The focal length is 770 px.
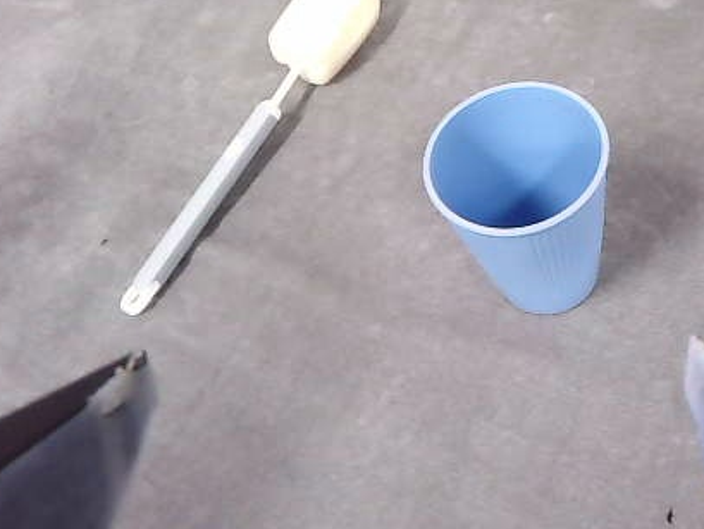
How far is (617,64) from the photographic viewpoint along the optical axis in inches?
18.63

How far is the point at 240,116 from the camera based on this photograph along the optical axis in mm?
566

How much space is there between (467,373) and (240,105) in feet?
0.91

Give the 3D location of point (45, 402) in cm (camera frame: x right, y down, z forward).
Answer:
(-4.2, 1.9, 11.3)

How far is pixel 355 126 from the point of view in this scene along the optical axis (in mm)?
525

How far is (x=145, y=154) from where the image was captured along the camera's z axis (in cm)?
57.9

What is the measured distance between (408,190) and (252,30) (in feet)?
0.72

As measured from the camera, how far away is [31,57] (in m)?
0.69

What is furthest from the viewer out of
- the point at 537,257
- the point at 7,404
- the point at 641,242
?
the point at 7,404

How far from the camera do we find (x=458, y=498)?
0.38 metres

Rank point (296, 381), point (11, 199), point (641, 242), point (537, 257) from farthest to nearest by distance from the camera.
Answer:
1. point (11, 199)
2. point (296, 381)
3. point (641, 242)
4. point (537, 257)

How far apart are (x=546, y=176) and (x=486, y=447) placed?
0.14 meters

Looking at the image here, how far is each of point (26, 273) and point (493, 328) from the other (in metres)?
0.33

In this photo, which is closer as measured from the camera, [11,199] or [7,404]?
[7,404]

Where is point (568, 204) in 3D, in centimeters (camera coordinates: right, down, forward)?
(11.6, -3.2, 40.5)

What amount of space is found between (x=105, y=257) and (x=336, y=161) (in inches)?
6.61

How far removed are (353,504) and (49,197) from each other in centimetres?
33.7

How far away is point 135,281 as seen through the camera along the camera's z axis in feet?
1.69

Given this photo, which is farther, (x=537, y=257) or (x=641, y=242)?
(x=641, y=242)

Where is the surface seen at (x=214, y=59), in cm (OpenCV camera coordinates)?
(-10.6, -15.9, 60.7)

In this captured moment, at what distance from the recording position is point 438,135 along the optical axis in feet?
1.17

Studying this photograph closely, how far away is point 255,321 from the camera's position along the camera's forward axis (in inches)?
18.67
